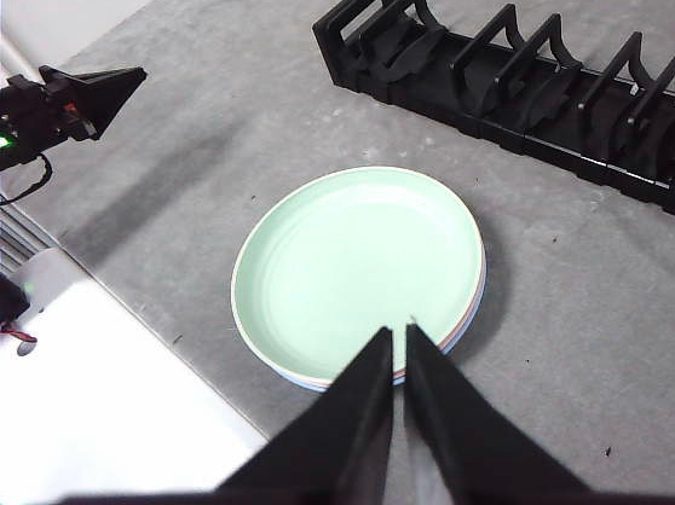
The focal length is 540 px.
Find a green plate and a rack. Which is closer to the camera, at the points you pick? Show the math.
Green plate: pixel (359, 270), depth ≈ 45.8 cm
Rack: pixel (532, 83), depth ≈ 53.3 cm
Comparison: 45.8 < 53.3
Answer: green plate
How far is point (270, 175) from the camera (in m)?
0.57
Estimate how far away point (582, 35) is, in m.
0.59
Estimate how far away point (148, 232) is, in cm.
55.8
